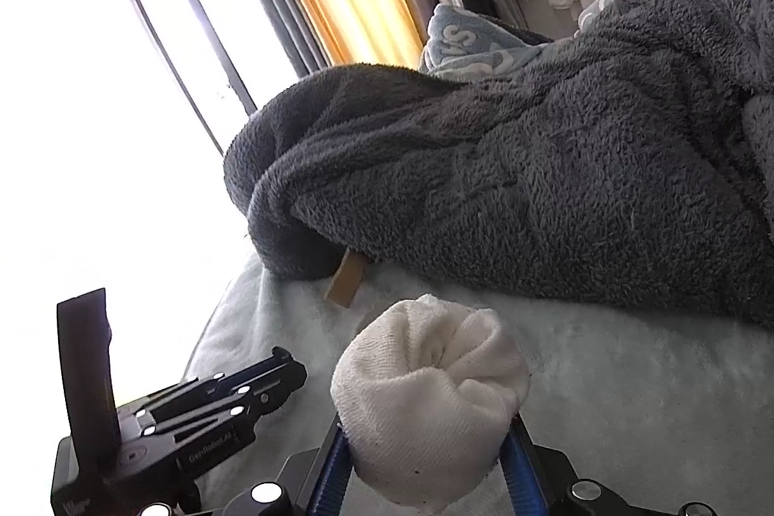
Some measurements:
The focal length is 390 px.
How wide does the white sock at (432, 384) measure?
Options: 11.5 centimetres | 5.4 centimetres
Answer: 5.4 centimetres
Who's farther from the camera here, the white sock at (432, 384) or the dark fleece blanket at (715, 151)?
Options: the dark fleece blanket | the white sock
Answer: the dark fleece blanket
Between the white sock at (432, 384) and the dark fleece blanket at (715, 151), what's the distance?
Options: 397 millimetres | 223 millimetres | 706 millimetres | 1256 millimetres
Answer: 223 millimetres
